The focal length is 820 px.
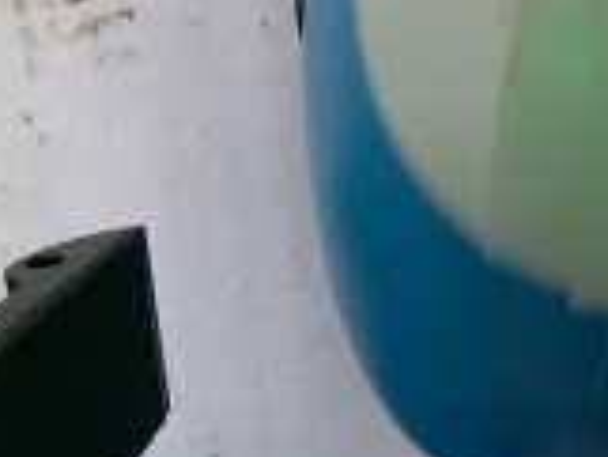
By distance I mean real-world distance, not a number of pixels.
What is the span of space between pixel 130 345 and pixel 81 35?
0.20 meters

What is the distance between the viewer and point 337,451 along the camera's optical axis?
0.925ft

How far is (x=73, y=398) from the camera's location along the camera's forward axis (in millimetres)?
87

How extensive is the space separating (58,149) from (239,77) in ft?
0.22

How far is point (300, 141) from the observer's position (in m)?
0.27

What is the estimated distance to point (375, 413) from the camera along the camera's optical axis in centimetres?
27.6

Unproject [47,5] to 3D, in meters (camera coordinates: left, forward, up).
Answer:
(0.079, 0.283, 0.071)

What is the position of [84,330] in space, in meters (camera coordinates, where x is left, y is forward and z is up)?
(0.022, 0.090, -0.010)

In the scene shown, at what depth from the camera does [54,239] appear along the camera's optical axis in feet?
0.97

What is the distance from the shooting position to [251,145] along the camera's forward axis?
10.71 inches

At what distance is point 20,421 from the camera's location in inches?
3.10

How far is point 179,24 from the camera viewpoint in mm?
272

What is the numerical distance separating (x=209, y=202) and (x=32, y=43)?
0.247ft

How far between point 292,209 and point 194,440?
0.09 meters

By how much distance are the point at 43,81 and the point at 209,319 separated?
0.09m

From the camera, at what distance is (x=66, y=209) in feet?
0.96

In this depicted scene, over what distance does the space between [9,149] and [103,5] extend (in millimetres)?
58

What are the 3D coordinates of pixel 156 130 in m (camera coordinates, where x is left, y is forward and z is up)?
(0.045, 0.280, 0.032)
